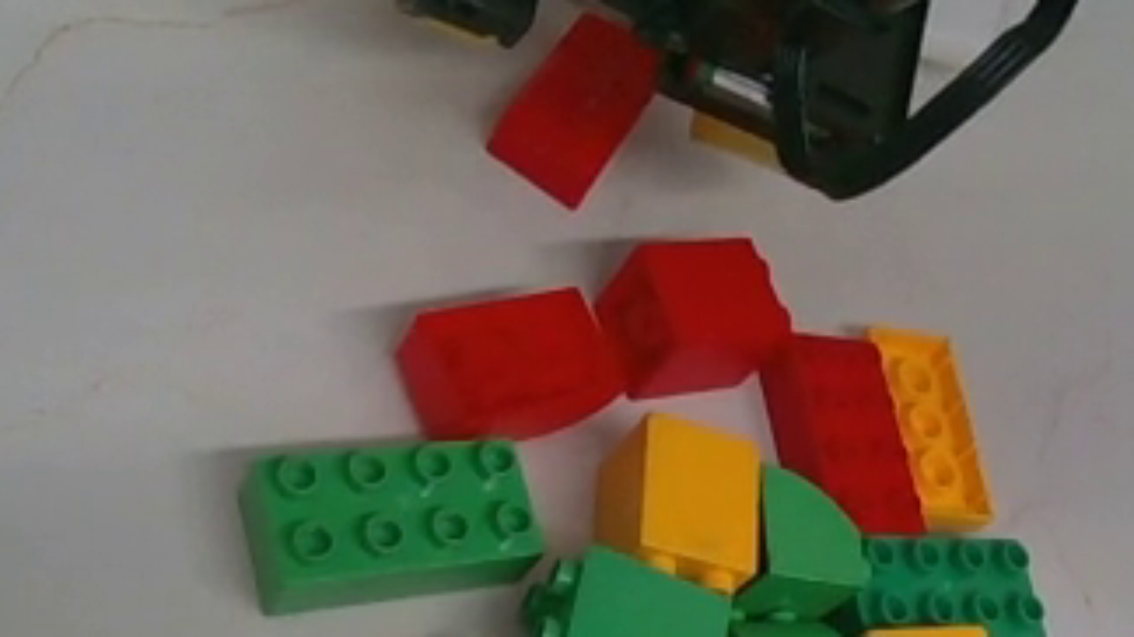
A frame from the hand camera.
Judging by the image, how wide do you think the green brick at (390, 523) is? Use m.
Around 0.034m across.

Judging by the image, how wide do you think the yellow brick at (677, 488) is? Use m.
Around 0.043m across.

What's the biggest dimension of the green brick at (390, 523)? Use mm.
I'd say 64mm.

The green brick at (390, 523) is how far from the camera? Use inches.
I'd say 12.0in.

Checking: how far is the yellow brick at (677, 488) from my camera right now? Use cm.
33.5cm, roughly.

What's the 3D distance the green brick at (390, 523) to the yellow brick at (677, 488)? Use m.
About 0.070m.

